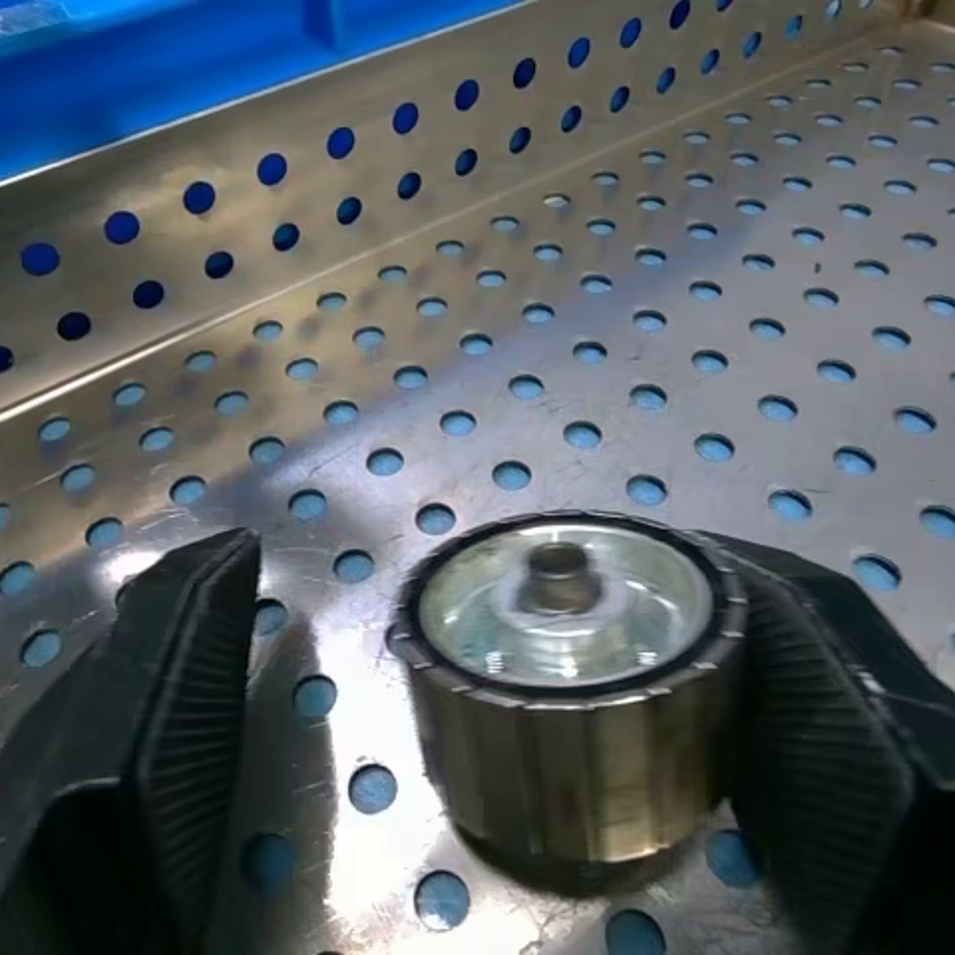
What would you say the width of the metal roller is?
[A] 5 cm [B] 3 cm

[B]

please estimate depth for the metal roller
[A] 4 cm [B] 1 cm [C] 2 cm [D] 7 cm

[D]

